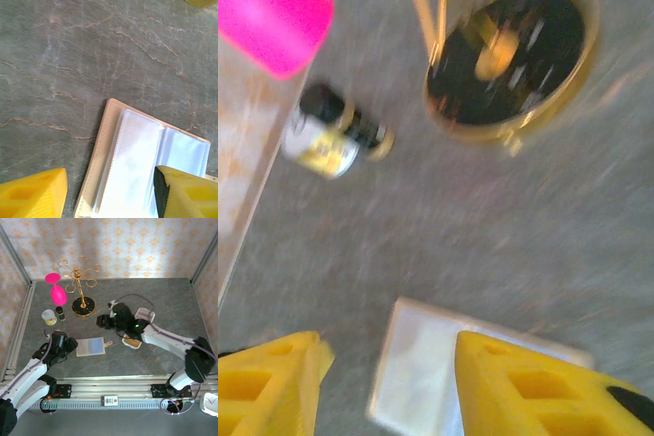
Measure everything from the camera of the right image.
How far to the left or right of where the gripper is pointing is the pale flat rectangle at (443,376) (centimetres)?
Right: 4.4 cm

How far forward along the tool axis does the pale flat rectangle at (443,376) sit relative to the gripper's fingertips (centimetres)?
Approximately 12.6 cm

